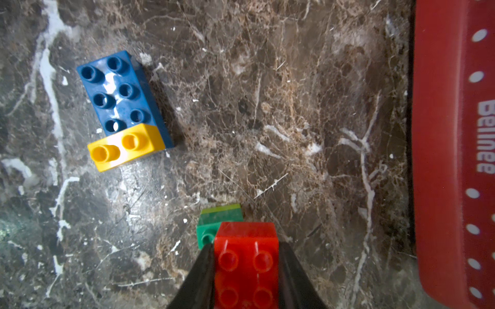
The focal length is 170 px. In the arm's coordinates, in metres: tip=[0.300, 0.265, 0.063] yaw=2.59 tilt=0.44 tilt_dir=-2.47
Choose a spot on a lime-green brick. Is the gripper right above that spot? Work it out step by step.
Lime-green brick: pixel (214, 216)
Spot straight below the gripper: (248, 252)
Offset right in the picture ≈ -0.019 m
Offset up in the picture ≈ 0.007 m
Picture right, in the arm's axes = (cos(yaw), sin(yaw)) = (cos(2.59), sin(2.59)) = (-0.852, 0.524)
Picture up, in the arm's axes = (-sin(yaw), cos(yaw)) = (-0.524, -0.852)
Move = offset right × picture right + offset up × picture up = -0.019 × (-0.852, 0.524) + 0.007 × (-0.524, -0.852) = (0.013, -0.016) m
New position = tip + move = (0.300, 0.265) + (0.013, -0.016) = (0.313, 0.249) m
Length of the move = √(0.013² + (-0.016)²) = 0.021 m
Lined up (within 0.02 m)? 0.021 ≥ 0.02, so no
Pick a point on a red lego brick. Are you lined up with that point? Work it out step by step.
Red lego brick: pixel (246, 241)
Spot straight below the gripper: (248, 252)
Offset right in the picture ≈ -0.002 m
Offset up in the picture ≈ 0.011 m
Picture right, in the arm's axes = (cos(yaw), sin(yaw)) = (cos(2.59), sin(2.59)) = (-0.852, 0.524)
Picture up, in the arm's axes = (-sin(yaw), cos(yaw)) = (-0.524, -0.852)
Move = offset right × picture right + offset up × picture up = -0.002 × (-0.852, 0.524) + 0.011 × (-0.524, -0.852) = (-0.004, -0.010) m
New position = tip + move = (0.300, 0.265) + (-0.004, -0.010) = (0.296, 0.255) m
Length of the move = √((-0.004)² + (-0.010)²) = 0.011 m
Lined up (within 0.02 m)? 0.011 < 0.02, so yes
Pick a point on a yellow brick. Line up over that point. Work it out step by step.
Yellow brick: pixel (138, 140)
Spot straight below the gripper: (248, 252)
Offset right in the picture ≈ -0.058 m
Offset up in the picture ≈ 0.057 m
Picture right, in the arm's axes = (cos(yaw), sin(yaw)) = (cos(2.59), sin(2.59)) = (-0.852, 0.524)
Picture up, in the arm's axes = (-sin(yaw), cos(yaw)) = (-0.524, -0.852)
Move = offset right × picture right + offset up × picture up = -0.058 × (-0.852, 0.524) + 0.057 × (-0.524, -0.852) = (0.020, -0.079) m
New position = tip + move = (0.300, 0.265) + (0.020, -0.079) = (0.320, 0.186) m
Length of the move = √(0.020² + (-0.079)²) = 0.081 m
Lined up to begin with (within 0.02 m)? 0.081 ≥ 0.02, so no
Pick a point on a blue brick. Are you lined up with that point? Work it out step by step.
Blue brick: pixel (112, 76)
Spot straight below the gripper: (248, 252)
Offset right in the picture ≈ -0.083 m
Offset up in the picture ≈ 0.095 m
Picture right, in the arm's axes = (cos(yaw), sin(yaw)) = (cos(2.59), sin(2.59)) = (-0.852, 0.524)
Picture up, in the arm's axes = (-sin(yaw), cos(yaw)) = (-0.524, -0.852)
Move = offset right × picture right + offset up × picture up = -0.083 × (-0.852, 0.524) + 0.095 × (-0.524, -0.852) = (0.021, -0.124) m
New position = tip + move = (0.300, 0.265) + (0.021, -0.124) = (0.321, 0.141) m
Length of the move = √(0.021² + (-0.124)²) = 0.126 m
Lined up (within 0.02 m)? 0.126 ≥ 0.02, so no
